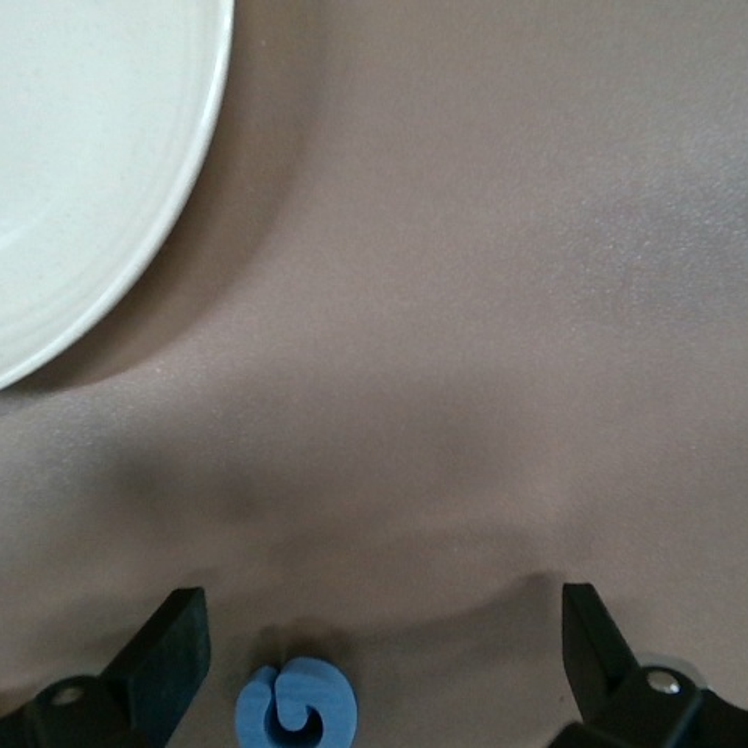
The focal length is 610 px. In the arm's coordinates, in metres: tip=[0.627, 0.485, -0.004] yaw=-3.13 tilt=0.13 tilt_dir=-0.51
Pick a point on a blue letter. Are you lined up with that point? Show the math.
Blue letter: at (295, 705)
Spot straight below the gripper: (384, 596)
Offset right in the image: about -0.023 m
Offset up in the image: about -0.027 m
Image right, in the arm's axes = (cos(yaw), sin(yaw)) = (cos(-3.13), sin(-3.13)) = (-1.000, -0.012)
Image up, in the arm's axes = (-sin(yaw), cos(yaw)) = (0.012, -1.000)
Move = offset right * image right + offset up * image up = -0.023 * (-1.000, -0.012) + (-0.027) * (0.012, -1.000) = (0.023, 0.027) m
Target = tip + move = (0.627, 0.485) + (0.023, 0.027) = (0.650, 0.512) m
Length of the move = sqrt(0.023^2 + 0.027^2) = 0.035 m
Lined up (within 0.02 m)? 0.035 >= 0.02, so no
